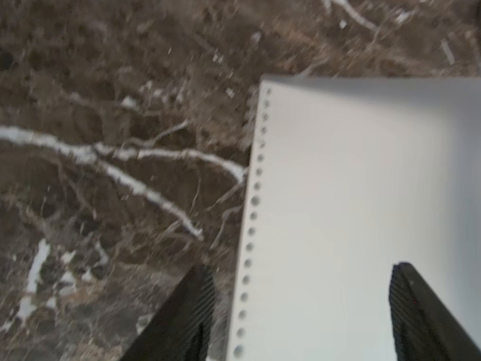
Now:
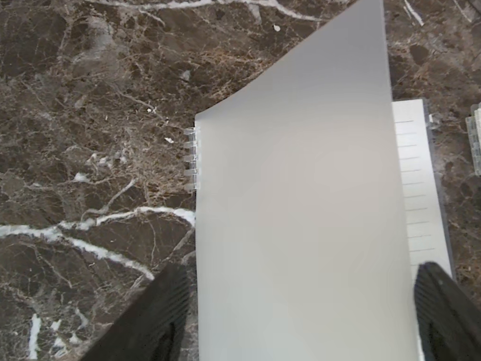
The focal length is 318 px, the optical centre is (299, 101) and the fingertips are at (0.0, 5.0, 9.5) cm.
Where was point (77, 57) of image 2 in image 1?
out of view
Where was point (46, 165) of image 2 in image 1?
[91, 79]
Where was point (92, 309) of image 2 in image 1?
[116, 246]
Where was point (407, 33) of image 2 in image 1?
[441, 66]
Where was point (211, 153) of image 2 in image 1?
[283, 122]
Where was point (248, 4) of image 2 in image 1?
out of view
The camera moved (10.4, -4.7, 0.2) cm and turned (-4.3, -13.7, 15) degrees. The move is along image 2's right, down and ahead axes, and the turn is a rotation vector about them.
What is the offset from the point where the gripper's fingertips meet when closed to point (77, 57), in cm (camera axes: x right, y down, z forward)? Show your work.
Match in image 1: out of view, so can't triangulate
Depth ≈ 25.8 cm
Right of the camera ≈ -18.0 cm
Down from the camera ≈ -3.4 cm
Offset = (right, down, depth) − fingertips = (-18.0, -3.4, 25.8) − (0.0, 5.0, 9.5) = (-18.0, -8.4, 16.3) cm
Would the fingertips close on that exact spot? no
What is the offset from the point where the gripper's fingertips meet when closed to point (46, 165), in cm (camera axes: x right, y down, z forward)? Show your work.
Match in image 1: (91, 79)
Lens distortion: small
Without the rotation = (91, 79) rotated by (4.3, 13.7, -15) degrees = (184, 98)
Parallax in x = 184 − 46 = 138 px
Pixels from centre = 184 − 299 = -115 px
Depth = (focal length × move right − pixels from centre × move ahead) ÷ parallax = (318 × 10.4 − (-115) × 0.2) ÷ 138 = (3307.2 − (-23)) ÷ 138 = 3330.2 ÷ 138 = 24.1 cm
Right of the camera ≈ -19.2 cm
Down from the camera ≈ 4.5 cm
Offset = (right, down, depth) − fingertips = (-19.2, 4.5, 24.1) − (0.0, 5.0, 9.5) = (-19.2, -0.5, 14.6) cm
Would the fingertips close on that exact spot? no
